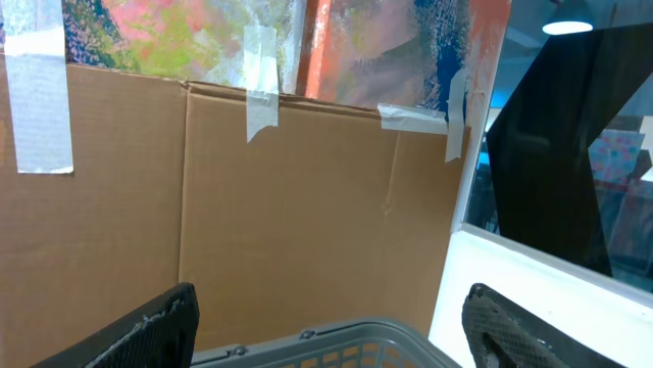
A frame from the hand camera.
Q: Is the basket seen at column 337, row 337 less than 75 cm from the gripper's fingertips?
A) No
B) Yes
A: B) Yes
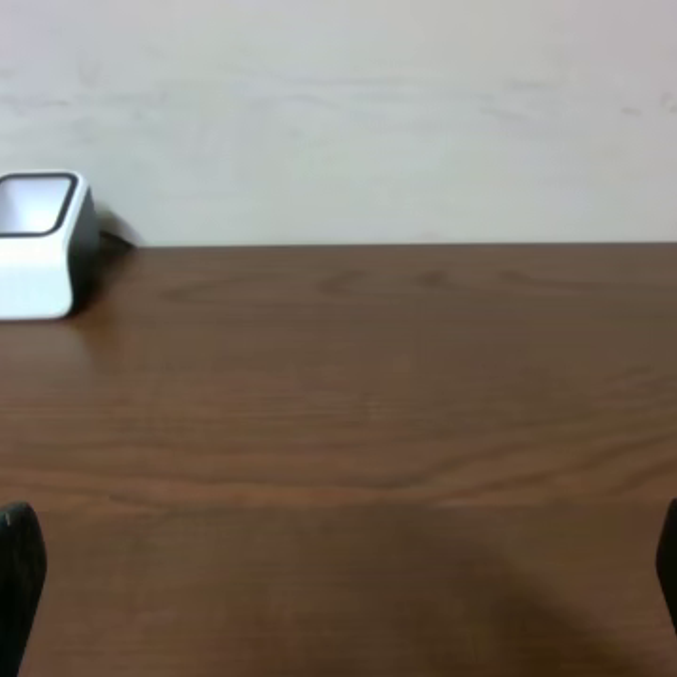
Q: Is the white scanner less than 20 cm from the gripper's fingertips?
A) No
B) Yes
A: A) No
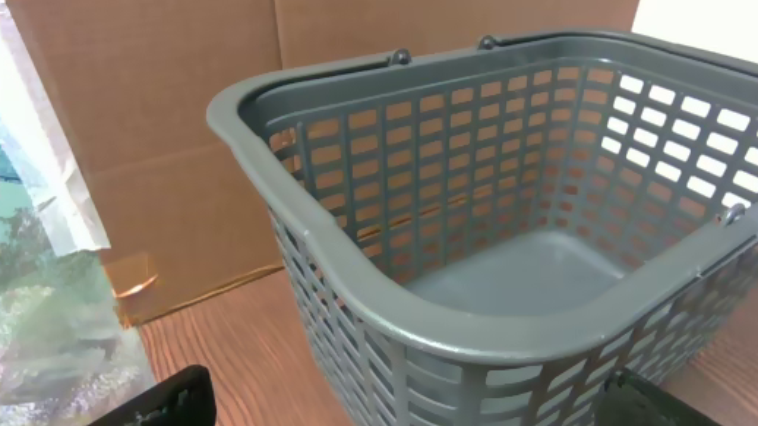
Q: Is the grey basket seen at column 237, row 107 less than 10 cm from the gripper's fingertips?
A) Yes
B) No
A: B) No
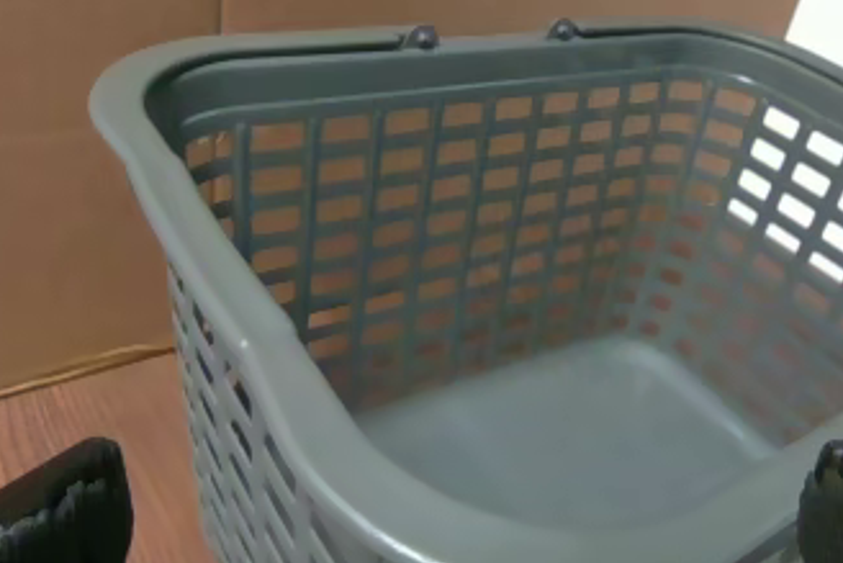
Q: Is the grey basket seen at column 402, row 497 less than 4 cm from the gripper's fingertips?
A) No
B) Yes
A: A) No
